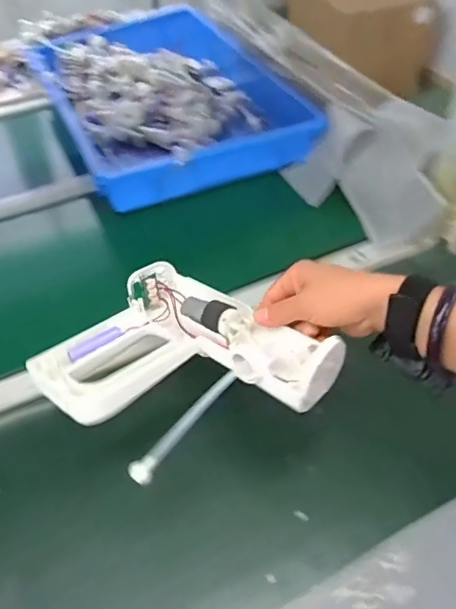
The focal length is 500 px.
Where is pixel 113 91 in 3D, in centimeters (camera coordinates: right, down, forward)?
(-21.6, -40.2, 92.0)

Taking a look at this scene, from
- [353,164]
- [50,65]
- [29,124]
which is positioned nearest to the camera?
[353,164]

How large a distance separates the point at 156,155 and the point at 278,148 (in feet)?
0.713

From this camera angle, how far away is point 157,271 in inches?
20.19

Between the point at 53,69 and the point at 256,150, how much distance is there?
50.7 cm

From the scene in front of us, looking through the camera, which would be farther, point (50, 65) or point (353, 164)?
point (50, 65)

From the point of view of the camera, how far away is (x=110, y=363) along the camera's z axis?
0.438 meters

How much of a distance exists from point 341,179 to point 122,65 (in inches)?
19.98

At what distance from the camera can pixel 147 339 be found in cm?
46.1

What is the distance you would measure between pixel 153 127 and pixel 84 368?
0.562 meters

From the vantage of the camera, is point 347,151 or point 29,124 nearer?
point 347,151

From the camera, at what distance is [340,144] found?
748 millimetres

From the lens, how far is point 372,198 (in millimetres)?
724

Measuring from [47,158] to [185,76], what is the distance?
1.195 meters

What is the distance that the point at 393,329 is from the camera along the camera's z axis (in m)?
0.408

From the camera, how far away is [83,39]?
39.82 inches

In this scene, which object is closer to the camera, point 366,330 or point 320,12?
point 366,330

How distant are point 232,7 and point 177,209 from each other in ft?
1.860

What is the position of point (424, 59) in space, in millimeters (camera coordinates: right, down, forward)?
(753, -941, 1924)

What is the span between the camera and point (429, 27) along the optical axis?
1.870 metres

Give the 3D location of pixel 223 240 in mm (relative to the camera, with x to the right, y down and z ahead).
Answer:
(-8, -100, 782)

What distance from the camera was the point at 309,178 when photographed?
76.9cm

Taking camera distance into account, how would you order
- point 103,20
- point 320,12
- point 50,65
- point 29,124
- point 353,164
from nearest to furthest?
point 353,164 < point 50,65 < point 103,20 < point 29,124 < point 320,12
